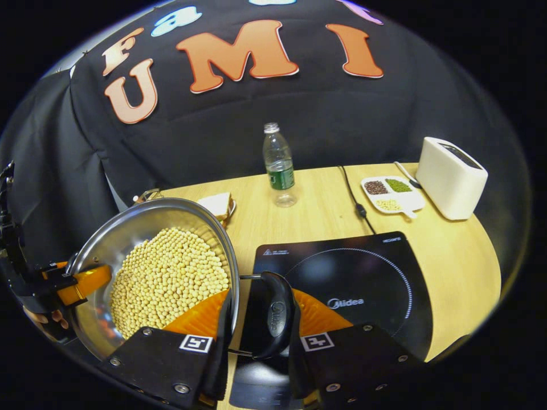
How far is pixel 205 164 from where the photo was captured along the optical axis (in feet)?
2.168

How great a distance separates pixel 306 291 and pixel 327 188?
34.8 cm

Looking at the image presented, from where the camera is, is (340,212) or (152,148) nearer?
(340,212)

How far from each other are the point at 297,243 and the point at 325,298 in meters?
0.115

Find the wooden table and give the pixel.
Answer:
(458, 256)

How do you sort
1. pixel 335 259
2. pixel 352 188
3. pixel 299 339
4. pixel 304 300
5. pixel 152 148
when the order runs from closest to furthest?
pixel 299 339, pixel 304 300, pixel 335 259, pixel 352 188, pixel 152 148

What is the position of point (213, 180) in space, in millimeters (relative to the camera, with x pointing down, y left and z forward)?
(-117, 245, 715)

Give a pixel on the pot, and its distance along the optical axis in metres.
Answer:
(145, 219), 0.213 metres

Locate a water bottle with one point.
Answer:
[280, 165]

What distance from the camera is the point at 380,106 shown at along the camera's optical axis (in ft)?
1.540

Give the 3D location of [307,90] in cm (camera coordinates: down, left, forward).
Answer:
(-40.9, -12.1, 46.0)

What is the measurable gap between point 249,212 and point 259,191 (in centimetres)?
9.9

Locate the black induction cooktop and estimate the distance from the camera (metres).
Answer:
[362, 274], 0.220 metres

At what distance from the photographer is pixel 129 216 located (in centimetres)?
20.4

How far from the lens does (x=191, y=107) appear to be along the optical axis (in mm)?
485

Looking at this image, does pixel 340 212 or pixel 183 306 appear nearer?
pixel 183 306

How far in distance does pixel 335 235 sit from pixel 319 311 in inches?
11.04

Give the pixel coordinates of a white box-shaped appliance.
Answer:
(449,176)

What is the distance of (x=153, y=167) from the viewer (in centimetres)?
65.6

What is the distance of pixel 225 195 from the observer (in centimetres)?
47.9

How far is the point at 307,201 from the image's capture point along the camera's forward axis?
45.9 cm

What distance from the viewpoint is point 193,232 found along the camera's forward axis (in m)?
0.212
